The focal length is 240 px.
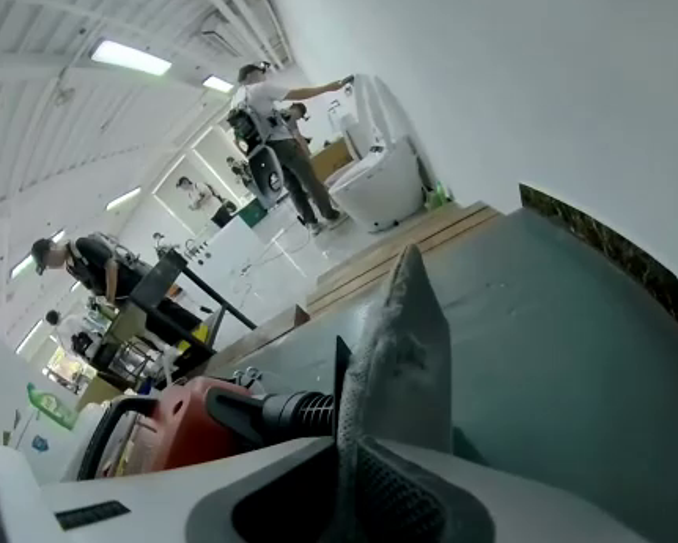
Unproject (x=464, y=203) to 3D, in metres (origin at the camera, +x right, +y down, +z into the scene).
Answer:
(0.691, -0.398, 1.248)

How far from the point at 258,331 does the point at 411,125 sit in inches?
57.17

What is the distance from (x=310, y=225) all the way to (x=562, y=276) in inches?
93.70

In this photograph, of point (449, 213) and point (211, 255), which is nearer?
point (449, 213)

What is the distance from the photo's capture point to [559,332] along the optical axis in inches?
14.23

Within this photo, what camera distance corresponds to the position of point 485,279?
1.897ft

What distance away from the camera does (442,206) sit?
1.413 meters

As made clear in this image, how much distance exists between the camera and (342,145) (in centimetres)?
247.3

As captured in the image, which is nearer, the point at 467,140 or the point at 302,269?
the point at 467,140

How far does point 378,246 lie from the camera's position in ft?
4.681

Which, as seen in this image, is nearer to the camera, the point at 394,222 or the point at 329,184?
the point at 394,222

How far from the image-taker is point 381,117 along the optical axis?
4.655 ft

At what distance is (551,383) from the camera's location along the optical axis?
30.5 centimetres

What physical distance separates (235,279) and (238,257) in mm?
553

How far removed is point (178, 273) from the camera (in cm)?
129.7

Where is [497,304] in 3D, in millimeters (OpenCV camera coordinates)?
(377, 66, 499)

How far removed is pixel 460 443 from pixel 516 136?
823 millimetres

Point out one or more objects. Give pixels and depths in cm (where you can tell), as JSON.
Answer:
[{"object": "dust bag", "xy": [397, 365]}, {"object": "black hose", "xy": [291, 413], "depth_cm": 13.5}]
